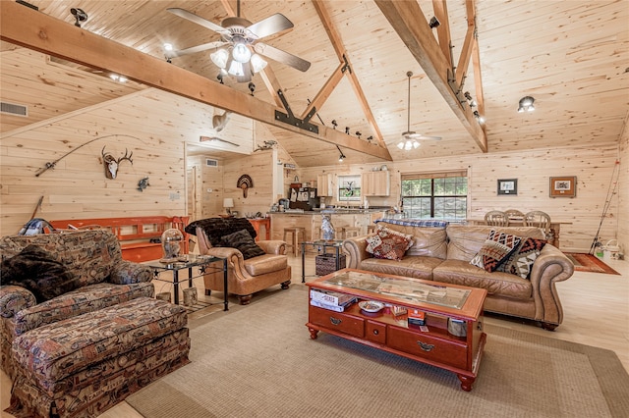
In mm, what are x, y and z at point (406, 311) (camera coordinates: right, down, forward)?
(736, 823, 2354)

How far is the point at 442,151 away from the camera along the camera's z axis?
7.51m

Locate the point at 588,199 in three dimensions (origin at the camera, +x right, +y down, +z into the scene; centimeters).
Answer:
(582, -20, 625)

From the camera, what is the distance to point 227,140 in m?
6.99

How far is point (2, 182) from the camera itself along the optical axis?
4.00m

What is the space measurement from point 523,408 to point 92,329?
2.59m

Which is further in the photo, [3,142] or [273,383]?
[3,142]

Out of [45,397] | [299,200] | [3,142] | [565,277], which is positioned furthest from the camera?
[299,200]

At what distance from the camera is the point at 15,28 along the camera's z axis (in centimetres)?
210

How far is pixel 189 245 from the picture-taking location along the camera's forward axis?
644 centimetres

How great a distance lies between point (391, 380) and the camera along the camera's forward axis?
6.55 feet

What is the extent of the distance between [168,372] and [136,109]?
16.0 ft

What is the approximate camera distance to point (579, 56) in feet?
14.7

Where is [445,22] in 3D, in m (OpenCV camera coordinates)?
(1.41, -2.02, 3.16)

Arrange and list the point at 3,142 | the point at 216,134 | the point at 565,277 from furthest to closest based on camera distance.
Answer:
the point at 216,134
the point at 3,142
the point at 565,277

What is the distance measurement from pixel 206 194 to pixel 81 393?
22.2 ft

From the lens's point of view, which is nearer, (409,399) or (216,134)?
(409,399)

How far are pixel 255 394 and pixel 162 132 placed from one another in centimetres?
537

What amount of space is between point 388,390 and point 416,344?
353 millimetres

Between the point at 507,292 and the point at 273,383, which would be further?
the point at 507,292

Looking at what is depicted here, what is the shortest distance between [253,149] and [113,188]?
11.3 ft

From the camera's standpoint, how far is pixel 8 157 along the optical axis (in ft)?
13.1

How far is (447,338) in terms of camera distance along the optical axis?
1.95 metres
